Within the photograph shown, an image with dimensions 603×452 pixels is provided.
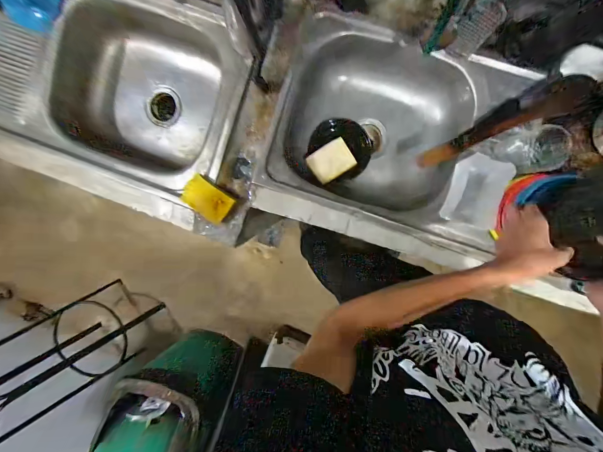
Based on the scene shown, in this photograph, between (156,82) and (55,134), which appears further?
(156,82)

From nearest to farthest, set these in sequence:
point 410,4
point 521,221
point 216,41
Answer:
1. point 521,221
2. point 410,4
3. point 216,41

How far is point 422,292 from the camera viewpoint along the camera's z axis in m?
0.409

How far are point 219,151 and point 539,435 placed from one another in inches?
26.75

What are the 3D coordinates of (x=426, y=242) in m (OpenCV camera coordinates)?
(0.278, 0.036, 0.577)

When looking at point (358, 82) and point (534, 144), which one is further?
point (358, 82)

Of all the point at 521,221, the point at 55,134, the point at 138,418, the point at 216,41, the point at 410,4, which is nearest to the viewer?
the point at 521,221

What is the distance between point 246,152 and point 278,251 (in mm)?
872

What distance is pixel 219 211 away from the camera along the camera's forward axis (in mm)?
609

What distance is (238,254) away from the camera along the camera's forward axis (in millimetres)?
1409

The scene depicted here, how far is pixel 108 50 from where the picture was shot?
0.771 m

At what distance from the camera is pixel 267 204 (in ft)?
1.975

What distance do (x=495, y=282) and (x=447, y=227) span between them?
20.6 centimetres

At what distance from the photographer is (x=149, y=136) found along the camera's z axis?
76.7 cm

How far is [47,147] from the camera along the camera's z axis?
691 millimetres

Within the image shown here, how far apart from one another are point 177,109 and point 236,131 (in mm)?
285

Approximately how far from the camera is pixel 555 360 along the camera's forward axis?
0.375 m

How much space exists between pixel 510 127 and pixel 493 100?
0.067 meters

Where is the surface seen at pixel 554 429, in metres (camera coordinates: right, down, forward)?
(0.256, 0.206, 0.263)

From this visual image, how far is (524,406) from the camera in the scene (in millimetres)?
293

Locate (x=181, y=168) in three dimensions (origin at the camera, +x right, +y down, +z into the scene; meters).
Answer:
(-0.372, -0.178, 0.801)

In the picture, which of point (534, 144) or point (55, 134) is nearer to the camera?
point (534, 144)

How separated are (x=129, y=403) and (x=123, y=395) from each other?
0.036 m
